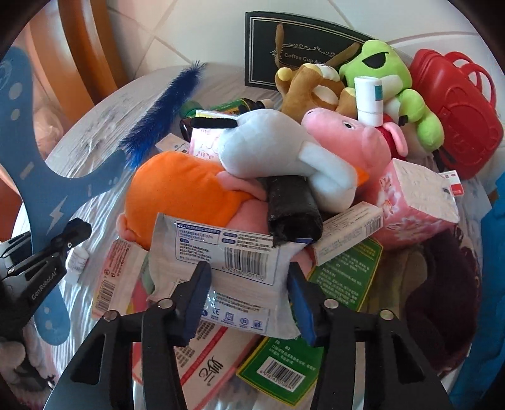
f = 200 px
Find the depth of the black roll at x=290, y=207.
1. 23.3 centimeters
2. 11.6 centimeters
2

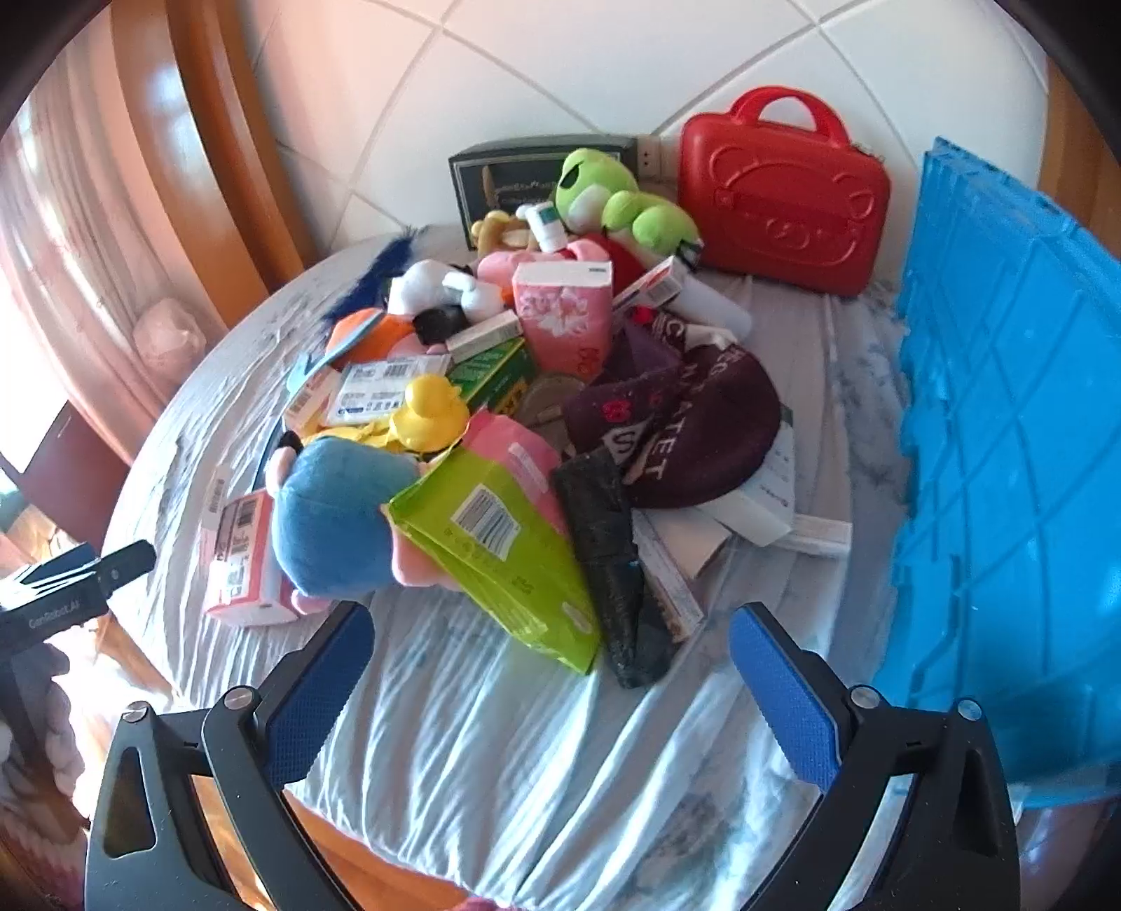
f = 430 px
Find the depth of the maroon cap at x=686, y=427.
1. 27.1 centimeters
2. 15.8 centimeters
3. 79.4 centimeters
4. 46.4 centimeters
1

